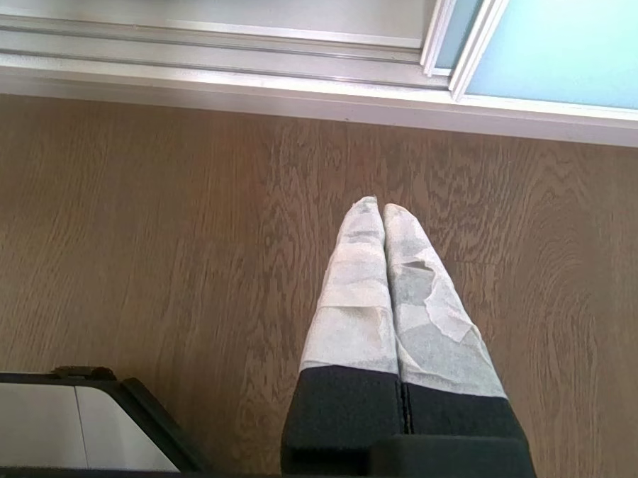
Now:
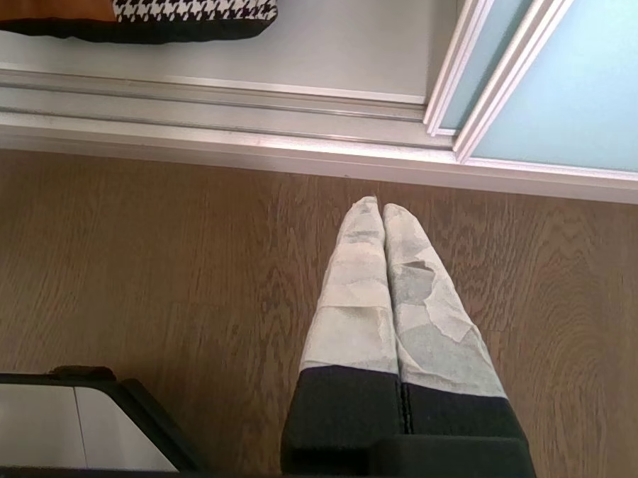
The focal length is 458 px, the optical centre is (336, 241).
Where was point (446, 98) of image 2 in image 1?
[440, 38]
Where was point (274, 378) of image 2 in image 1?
[278, 308]
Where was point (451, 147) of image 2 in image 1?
[446, 87]
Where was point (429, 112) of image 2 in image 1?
[424, 54]
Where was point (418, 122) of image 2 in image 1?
[415, 64]
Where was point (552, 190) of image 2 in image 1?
[544, 132]
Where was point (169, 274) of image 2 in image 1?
[176, 211]
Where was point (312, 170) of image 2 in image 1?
[313, 113]
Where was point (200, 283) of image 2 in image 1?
[206, 220]
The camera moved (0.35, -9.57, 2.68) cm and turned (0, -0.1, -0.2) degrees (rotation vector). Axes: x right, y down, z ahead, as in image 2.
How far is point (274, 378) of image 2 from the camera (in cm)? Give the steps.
In image 1: (278, 308)
Lens distortion: small
Without the rotation = (278, 308) rotated by (0, 0.1, 0.2) degrees = (279, 308)
Shift in y = 308 - 378 = -70 px
Pixels from centre = 308 - 241 = 67 px
Depth = (focal length * move down - pixels from centre * move ahead) / shift = (458 * (-9.57) - 67 * 2.68) / (-70) = (-4383.06 - 179.56) / (-70) = -4562.62 / (-70) = 65.2 cm
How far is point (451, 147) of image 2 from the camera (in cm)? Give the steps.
In image 1: (446, 87)
Lens distortion: small
Without the rotation = (446, 87) rotated by (0, 0.1, 0.2) degrees = (447, 87)
Shift in y = 87 - 147 = -60 px
Pixels from centre = 87 - 241 = -154 px
Depth = (focal length * move down - pixels from centre * move ahead) / shift = (458 * (-9.57) - (-154) * 2.68) / (-60) = (-4383.06 - (-412.72)) / (-60) = -3970.34 / (-60) = 66.2 cm
